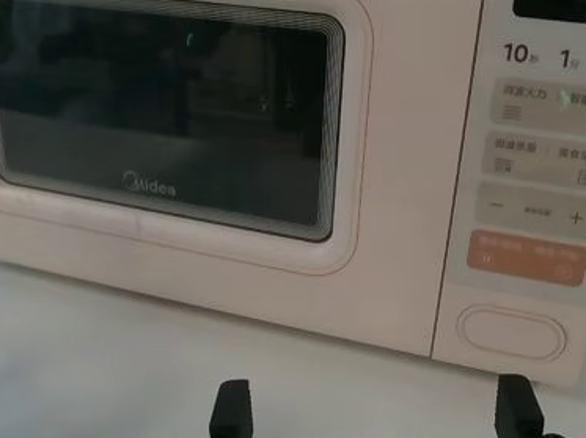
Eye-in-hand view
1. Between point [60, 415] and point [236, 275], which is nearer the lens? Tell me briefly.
It's point [60, 415].
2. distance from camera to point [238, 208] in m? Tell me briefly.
It's about 0.367 m away.
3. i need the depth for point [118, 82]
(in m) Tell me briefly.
Estimated at 0.356 m.
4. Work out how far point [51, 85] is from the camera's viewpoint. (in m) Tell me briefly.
About 0.369 m.
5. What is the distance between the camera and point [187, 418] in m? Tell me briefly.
Its depth is about 0.327 m.
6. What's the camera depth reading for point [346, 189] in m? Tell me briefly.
That's 0.334 m.
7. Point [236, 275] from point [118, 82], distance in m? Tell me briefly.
roughly 0.130 m
